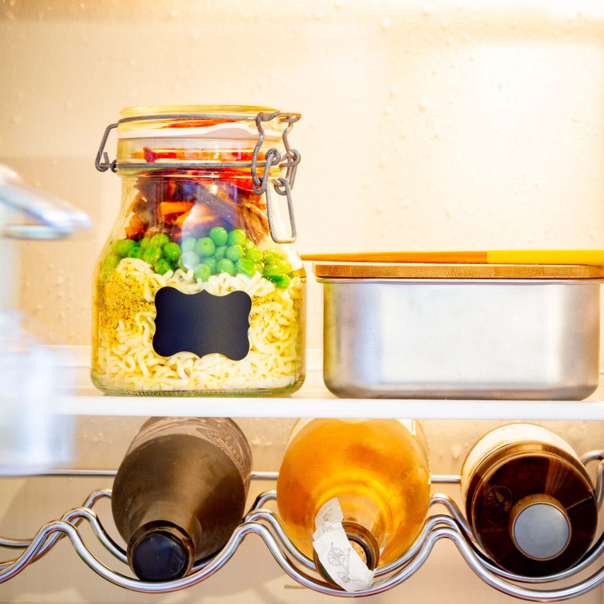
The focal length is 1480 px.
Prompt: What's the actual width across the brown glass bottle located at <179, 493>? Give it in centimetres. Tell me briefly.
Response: The brown glass bottle located at <179, 493>: about 7 centimeters.

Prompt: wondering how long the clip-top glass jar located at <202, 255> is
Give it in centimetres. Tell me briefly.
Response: 15 centimeters.

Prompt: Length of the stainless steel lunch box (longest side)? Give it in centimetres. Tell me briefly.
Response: Around 14 centimeters long.

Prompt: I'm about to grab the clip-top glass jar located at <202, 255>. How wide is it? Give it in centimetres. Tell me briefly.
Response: Approximately 10 centimeters.

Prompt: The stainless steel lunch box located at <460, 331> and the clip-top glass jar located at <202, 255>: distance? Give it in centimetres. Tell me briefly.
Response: Best guess: 14 centimeters.

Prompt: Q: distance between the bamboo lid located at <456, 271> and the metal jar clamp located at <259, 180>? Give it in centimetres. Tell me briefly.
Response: 11 centimeters

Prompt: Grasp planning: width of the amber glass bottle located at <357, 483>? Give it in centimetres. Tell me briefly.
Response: Around 8 centimeters across.

